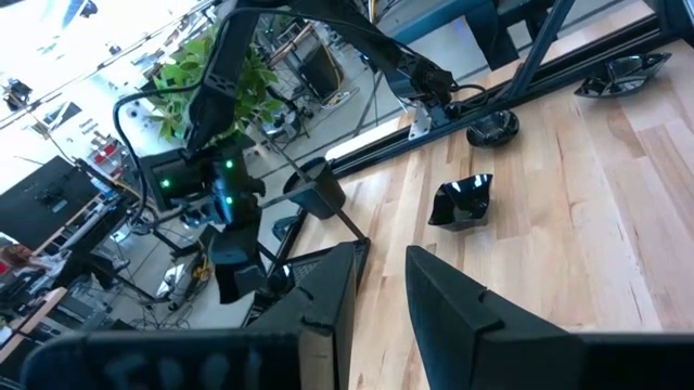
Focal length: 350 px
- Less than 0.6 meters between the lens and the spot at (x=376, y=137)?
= no
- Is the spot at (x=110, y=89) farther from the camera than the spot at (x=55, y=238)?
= yes
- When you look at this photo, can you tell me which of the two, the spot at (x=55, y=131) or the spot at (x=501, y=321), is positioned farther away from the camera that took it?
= spot at (x=55, y=131)
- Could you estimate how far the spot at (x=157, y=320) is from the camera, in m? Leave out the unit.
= 3.05
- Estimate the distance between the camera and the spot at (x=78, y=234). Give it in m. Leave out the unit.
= 2.86
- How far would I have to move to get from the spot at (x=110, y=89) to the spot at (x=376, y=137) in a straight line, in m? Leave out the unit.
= 4.67
